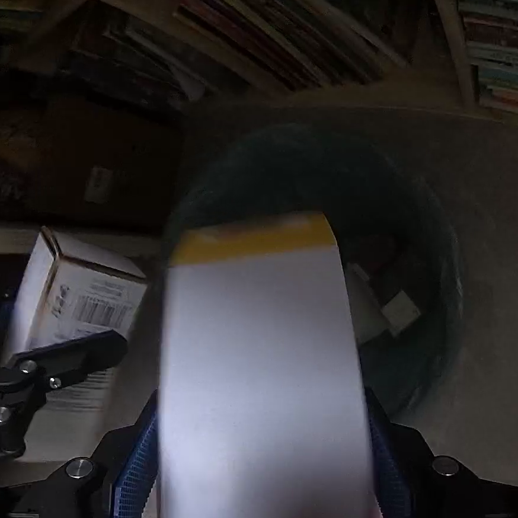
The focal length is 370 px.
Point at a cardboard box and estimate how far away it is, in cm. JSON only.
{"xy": [267, 459], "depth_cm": 9.3}
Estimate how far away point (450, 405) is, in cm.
41.8
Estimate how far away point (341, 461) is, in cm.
8.9
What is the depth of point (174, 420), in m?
0.103
